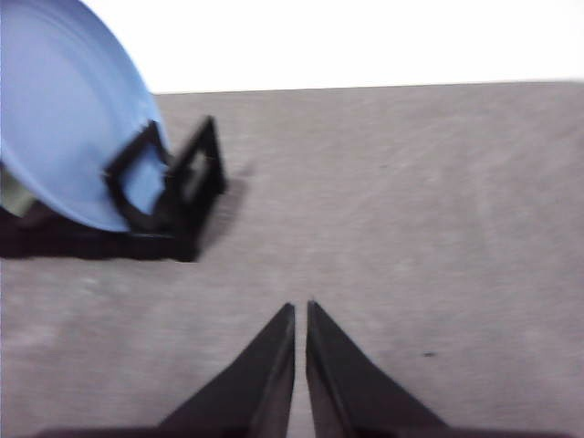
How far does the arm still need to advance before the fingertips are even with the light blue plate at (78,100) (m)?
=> Around 0.252 metres
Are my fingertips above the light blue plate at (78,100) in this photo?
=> No
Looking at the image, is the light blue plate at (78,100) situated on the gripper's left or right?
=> Left
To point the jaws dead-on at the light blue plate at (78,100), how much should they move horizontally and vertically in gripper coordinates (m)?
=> Left by 0.184 metres; up by 0.038 metres
